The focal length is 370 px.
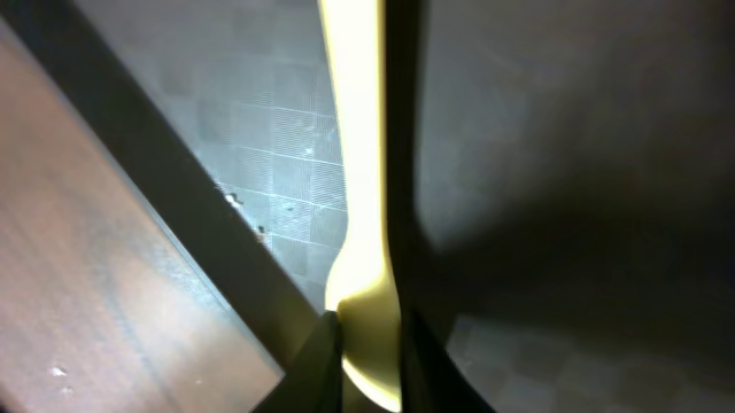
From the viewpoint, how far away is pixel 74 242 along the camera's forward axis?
147 mm

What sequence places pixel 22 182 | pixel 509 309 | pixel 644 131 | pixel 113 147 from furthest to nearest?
pixel 22 182
pixel 113 147
pixel 509 309
pixel 644 131

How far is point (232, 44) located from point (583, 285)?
0.11m

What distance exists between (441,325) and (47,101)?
15.0 centimetres

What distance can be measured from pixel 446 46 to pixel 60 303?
189mm

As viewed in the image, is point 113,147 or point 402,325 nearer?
point 402,325

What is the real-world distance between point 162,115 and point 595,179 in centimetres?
11.8

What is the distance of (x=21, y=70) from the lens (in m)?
0.13

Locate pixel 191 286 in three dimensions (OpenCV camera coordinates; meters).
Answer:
(-0.063, 0.030, 0.135)

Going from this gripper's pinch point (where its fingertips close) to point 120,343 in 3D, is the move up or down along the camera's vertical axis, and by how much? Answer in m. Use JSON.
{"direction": "down", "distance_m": 0.025}

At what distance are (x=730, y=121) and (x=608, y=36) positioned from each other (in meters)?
0.03

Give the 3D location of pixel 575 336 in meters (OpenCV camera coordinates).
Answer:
(0.054, 0.034, 0.095)

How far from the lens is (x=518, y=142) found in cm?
8.5

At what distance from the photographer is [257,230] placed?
0.377 ft

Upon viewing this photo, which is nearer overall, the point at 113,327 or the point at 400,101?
the point at 400,101

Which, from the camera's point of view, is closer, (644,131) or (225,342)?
(644,131)

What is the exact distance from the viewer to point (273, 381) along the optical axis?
5.40 inches

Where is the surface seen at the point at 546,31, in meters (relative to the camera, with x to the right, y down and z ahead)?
(0.038, -0.036, 0.076)

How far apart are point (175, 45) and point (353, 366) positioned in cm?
10.0

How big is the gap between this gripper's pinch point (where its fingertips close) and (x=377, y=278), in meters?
0.02

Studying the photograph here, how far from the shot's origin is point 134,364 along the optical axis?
16.0 centimetres

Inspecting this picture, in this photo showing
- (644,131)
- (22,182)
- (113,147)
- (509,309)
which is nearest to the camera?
(644,131)

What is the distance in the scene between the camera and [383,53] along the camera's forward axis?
8.4 cm

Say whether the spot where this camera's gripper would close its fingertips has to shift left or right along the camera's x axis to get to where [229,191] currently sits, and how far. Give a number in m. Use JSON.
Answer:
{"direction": "left", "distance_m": 0.041}

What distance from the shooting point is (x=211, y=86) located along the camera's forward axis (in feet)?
0.34

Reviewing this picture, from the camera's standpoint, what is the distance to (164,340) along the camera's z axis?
14.9 centimetres

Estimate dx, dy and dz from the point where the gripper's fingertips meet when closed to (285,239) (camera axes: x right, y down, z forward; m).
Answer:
(-0.024, -0.024, 0.018)
